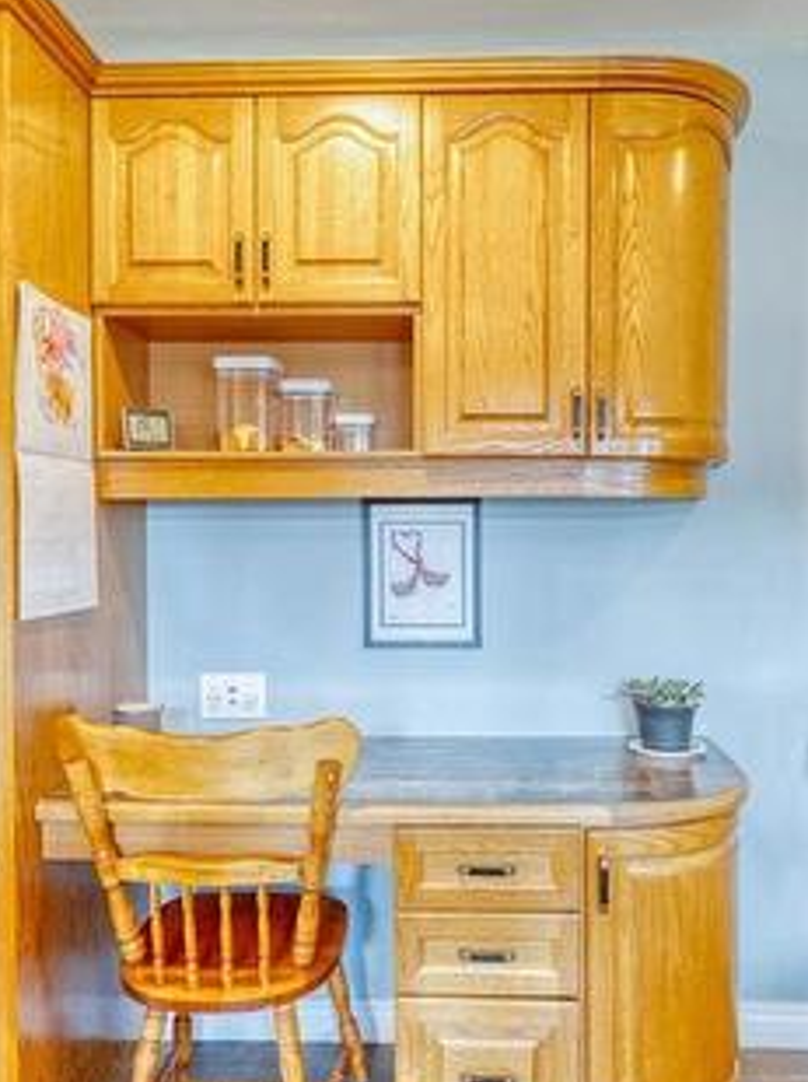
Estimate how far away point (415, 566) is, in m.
2.330
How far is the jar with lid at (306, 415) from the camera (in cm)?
218.8
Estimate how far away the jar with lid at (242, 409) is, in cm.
218.8
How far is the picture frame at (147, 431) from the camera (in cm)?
210.9
